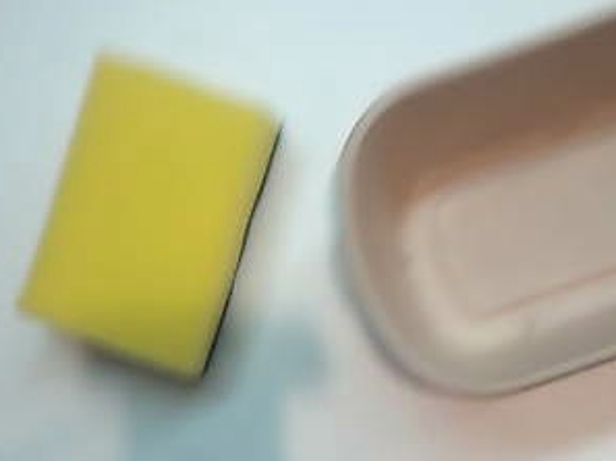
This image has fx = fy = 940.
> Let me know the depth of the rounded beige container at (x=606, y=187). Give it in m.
~0.364 m
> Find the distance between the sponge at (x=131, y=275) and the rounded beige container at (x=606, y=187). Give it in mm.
~182 mm
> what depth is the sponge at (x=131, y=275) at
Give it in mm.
~342 mm
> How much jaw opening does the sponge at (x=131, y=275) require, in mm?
~69 mm
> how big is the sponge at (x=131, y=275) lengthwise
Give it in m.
~0.101 m
